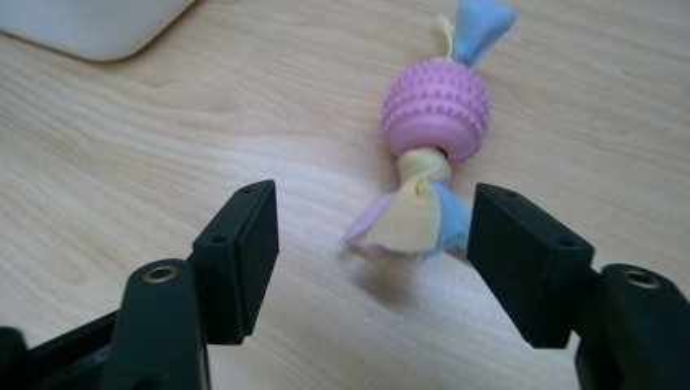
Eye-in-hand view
1. Find the real distance, not the image one, between the spot at (x=503, y=160) and the spot at (x=126, y=177).
1: 0.22 meters
2: 2.04 meters
3: 0.47 meters
4: 0.97 meters
1
2. i need the depth for the spot at (x=646, y=197)
1: 0.07 meters
2: 0.04 meters
3: 0.20 meters
4: 0.12 meters
3
3. In three-dimensional space, how far apart are the spot at (x=555, y=304) and the spot at (x=646, y=197)?
1: 0.05 meters
2: 0.09 meters
3: 0.19 meters
3
4. Depth check: is the spot at (x=122, y=203) in front of the spot at (x=555, y=304) from the camera's point of view?
1: Yes
2: No
2
5. Find the distance between the spot at (x=126, y=177) and the camera.
1: 0.20 meters
2: 0.97 meters
3: 0.44 meters
4: 2.13 meters
1
6. ok so the spot at (x=503, y=160) and the spot at (x=606, y=317), which one is further away from the camera in this shot
1: the spot at (x=606, y=317)
2: the spot at (x=503, y=160)
2
7. In the actual world, the spot at (x=606, y=317) is how far from the spot at (x=142, y=21)?
1: 0.07 meters
2: 0.14 meters
3: 0.03 meters
4: 0.29 meters
4
